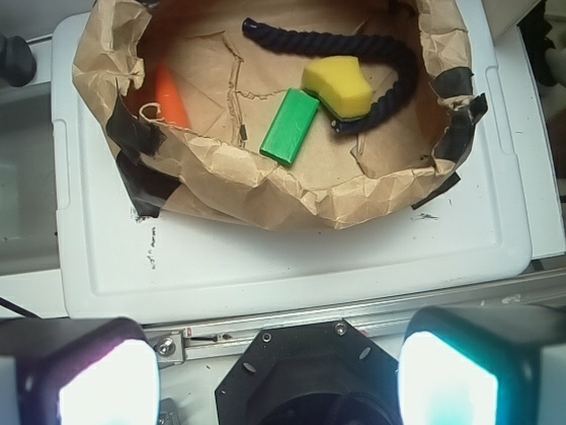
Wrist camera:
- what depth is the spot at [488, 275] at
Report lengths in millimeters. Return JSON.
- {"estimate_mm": 286}
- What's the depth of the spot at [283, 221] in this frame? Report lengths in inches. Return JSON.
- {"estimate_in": 7.8}
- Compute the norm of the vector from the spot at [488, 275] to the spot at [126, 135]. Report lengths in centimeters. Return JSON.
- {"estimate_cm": 30.1}
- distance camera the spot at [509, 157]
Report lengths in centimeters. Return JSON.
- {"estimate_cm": 29.7}
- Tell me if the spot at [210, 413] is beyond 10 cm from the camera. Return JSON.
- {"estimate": true}
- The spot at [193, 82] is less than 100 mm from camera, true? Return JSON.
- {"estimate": false}
